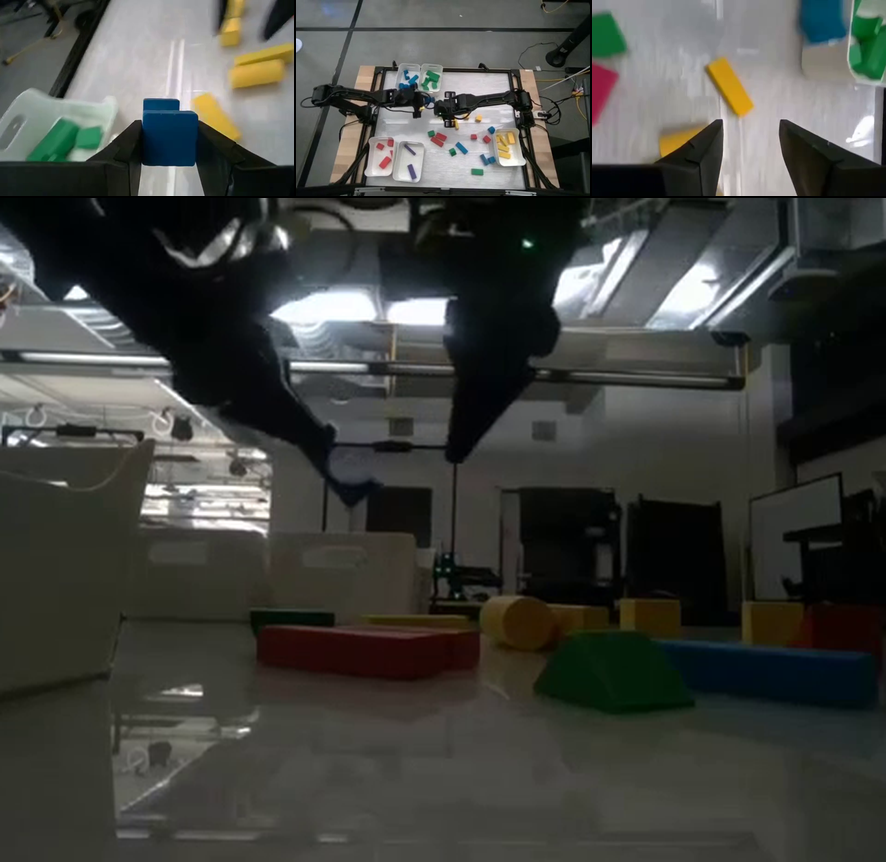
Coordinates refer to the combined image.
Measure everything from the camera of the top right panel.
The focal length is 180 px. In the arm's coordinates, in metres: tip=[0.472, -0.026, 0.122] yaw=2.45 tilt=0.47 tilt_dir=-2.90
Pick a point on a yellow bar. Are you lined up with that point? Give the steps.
Yellow bar: pixel (729, 87)
Spot straight below the gripper: (712, 113)
Gap right in the image ≈ 0.019 m
Gap up in the image ≈ 0.033 m
Image right, in the arm's axes = (cos(yaw), sin(yaw)) = (cos(2.45), sin(2.45)) = (-0.770, 0.638)
Image up, in the arm's axes = (-sin(yaw), cos(yaw)) = (-0.638, -0.770)
Move = gap right × image right + gap up × image up = 0.019 × (-0.770, 0.638) + 0.033 × (-0.638, -0.770) = (-0.036, -0.013) m
New position = tip + move = (0.472, -0.026) + (-0.036, -0.013) = (0.436, -0.039) m
Length of the move = √((-0.036)² + (-0.013)²) = 0.038 m
Lined up (within 0.02 m)? 0.038 ≥ 0.02, so no
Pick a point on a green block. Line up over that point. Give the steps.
Green block: pixel (601, 35)
Spot straight below the gripper: (712, 113)
Gap right in the image ≈ -0.113 m
Gap up in the image ≈ 0.079 m
Image right, in the arm's axes = (cos(yaw), sin(yaw)) = (cos(2.45), sin(2.45)) = (-0.770, 0.638)
Image up, in the arm's axes = (-sin(yaw), cos(yaw)) = (-0.638, -0.770)
Move = gap right × image right + gap up × image up = -0.113 × (-0.770, 0.638) + 0.079 × (-0.638, -0.770) = (0.037, -0.133) m
New position = tip + move = (0.472, -0.026) + (0.037, -0.133) = (0.509, -0.159) m
Length of the move = √(0.037² + (-0.133)²) = 0.138 m
Lined up already (within 0.02 m)? 0.138 ≥ 0.02, so no
